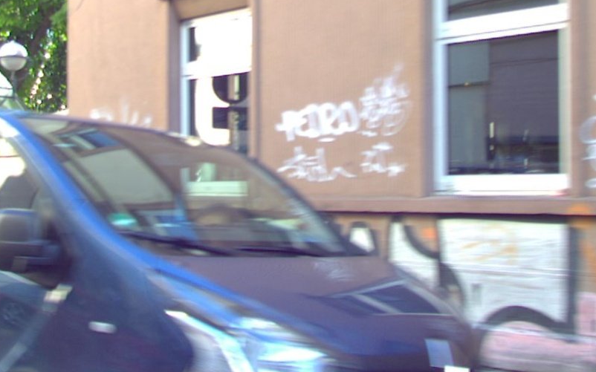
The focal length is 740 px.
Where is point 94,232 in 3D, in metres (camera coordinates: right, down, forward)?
(-1.19, 0.27, 4.20)

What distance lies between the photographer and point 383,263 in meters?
3.86

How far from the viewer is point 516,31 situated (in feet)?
20.1

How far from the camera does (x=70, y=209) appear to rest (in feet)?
8.61

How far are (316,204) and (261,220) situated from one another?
0.77 metres

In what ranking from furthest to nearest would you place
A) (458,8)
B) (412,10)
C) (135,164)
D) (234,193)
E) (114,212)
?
(458,8), (412,10), (234,193), (135,164), (114,212)

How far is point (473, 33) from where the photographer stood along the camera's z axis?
6354mm

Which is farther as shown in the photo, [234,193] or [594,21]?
[594,21]

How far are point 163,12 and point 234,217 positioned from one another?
5.37m

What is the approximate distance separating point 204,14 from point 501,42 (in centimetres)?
320

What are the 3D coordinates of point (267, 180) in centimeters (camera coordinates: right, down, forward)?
(-17, -2, 382)

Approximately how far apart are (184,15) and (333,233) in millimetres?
4860

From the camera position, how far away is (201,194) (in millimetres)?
3108

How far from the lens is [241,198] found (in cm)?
342

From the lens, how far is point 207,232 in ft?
9.65

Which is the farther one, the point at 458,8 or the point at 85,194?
the point at 458,8

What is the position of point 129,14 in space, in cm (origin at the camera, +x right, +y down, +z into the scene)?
(-196, -193, 836)

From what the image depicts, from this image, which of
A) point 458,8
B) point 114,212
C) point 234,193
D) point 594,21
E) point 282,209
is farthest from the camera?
point 458,8

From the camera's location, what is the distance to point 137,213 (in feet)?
9.20

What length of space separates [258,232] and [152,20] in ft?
18.3

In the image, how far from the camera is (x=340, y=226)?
13.0 ft

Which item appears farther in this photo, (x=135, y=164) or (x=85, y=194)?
(x=135, y=164)

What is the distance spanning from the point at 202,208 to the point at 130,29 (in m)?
5.77
